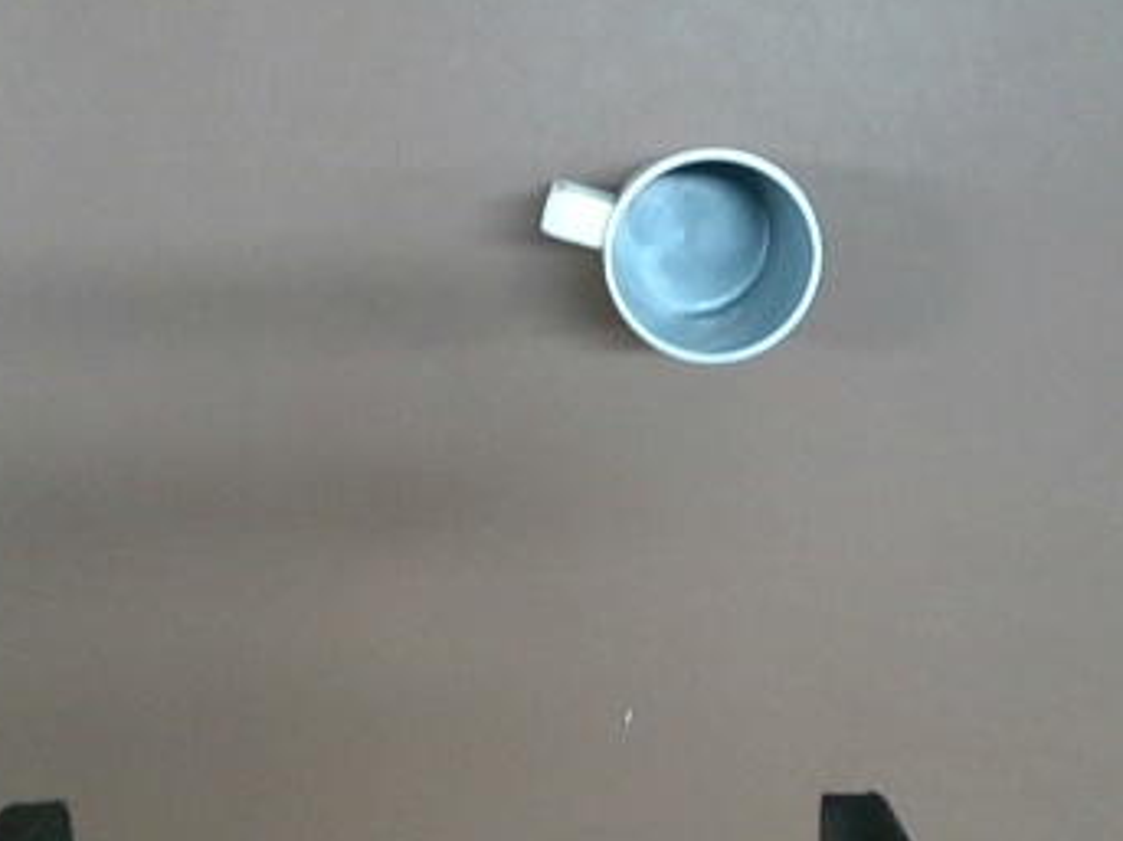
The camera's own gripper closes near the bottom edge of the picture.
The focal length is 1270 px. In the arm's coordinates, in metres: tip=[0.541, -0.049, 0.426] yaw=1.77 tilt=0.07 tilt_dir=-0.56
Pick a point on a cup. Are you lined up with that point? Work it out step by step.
Cup: pixel (705, 243)
Where the gripper would land: (547, 329)
Offset right in the picture: about 0.072 m
Offset up in the picture: about 0.039 m
Picture right, in the arm's axes = (cos(yaw), sin(yaw)) = (cos(1.77), sin(1.77)) = (-0.198, 0.980)
Picture up, in the arm's axes = (-sin(yaw), cos(yaw)) = (-0.980, -0.198)
Move = offset right * picture right + offset up * picture up = 0.072 * (-0.198, 0.980) + 0.039 * (-0.980, -0.198) = (-0.052, 0.063) m
New position = tip + move = (0.541, -0.049) + (-0.052, 0.063) = (0.489, 0.014) m
Distance to move = sqrt((-0.052)^2 + 0.063^2) = 0.082 m
Lined up (within 0.02 m)? 0.082 >= 0.02, so no
